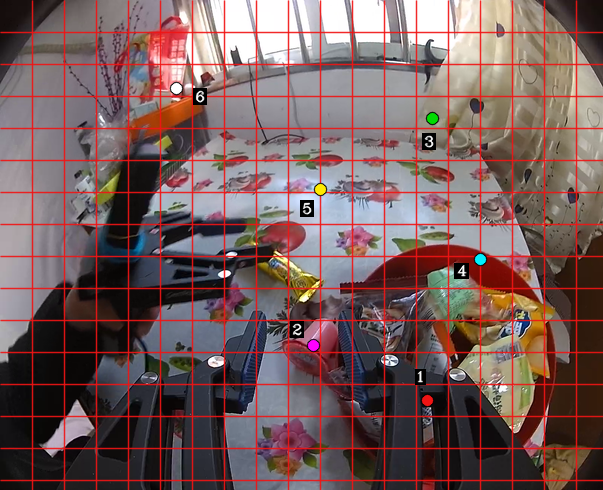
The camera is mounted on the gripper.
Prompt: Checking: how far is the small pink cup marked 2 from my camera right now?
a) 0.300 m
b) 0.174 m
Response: b) 0.174 m

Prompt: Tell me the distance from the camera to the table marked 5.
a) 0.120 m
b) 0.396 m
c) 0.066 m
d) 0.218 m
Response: b) 0.396 m

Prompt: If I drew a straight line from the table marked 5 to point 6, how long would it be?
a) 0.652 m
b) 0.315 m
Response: a) 0.652 m

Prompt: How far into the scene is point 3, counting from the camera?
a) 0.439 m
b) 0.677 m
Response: a) 0.439 m

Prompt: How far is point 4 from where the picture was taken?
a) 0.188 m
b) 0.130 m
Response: a) 0.188 m

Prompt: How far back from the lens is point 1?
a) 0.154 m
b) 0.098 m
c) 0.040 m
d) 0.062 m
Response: d) 0.062 m

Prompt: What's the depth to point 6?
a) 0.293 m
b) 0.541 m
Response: b) 0.541 m

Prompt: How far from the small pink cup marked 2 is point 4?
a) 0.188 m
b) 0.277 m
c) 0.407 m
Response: a) 0.188 m

